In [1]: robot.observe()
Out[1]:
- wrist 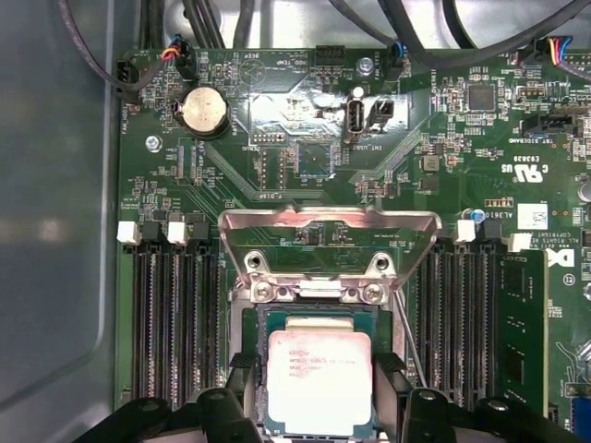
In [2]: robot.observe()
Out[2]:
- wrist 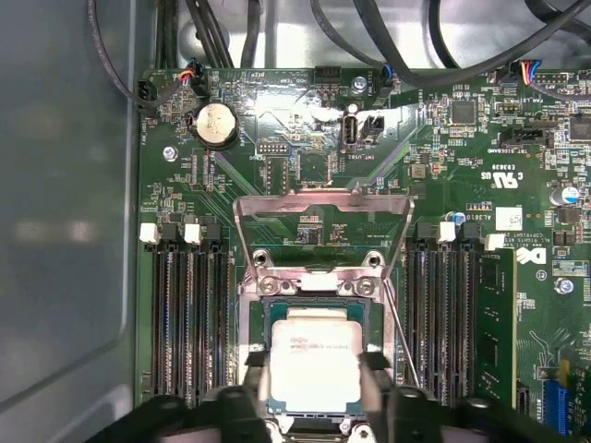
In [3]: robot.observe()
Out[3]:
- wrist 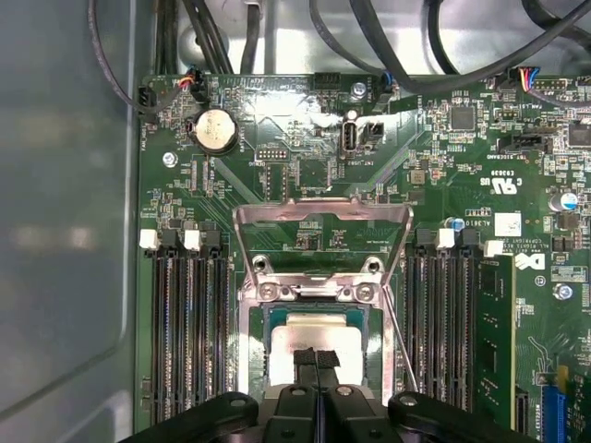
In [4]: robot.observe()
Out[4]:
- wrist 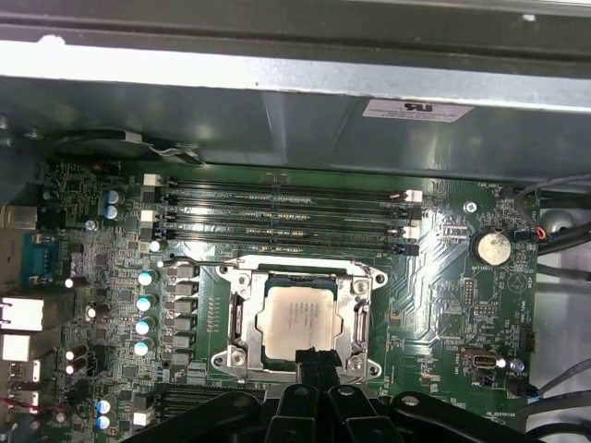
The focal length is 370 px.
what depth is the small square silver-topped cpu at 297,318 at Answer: approx. 215 mm
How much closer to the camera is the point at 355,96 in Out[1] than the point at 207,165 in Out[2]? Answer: 33 mm
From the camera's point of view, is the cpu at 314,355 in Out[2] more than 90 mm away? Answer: yes
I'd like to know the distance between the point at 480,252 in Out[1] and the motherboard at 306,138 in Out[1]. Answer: approx. 90 mm
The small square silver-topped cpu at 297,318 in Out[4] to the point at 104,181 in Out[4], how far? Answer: approx. 145 mm
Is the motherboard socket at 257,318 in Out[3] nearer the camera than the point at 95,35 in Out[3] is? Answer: no
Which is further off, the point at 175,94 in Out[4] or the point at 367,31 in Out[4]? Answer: the point at 175,94 in Out[4]
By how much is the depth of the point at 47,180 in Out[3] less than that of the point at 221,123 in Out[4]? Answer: 24 mm
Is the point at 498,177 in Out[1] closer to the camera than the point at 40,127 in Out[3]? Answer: no
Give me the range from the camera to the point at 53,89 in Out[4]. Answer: approx. 120 mm
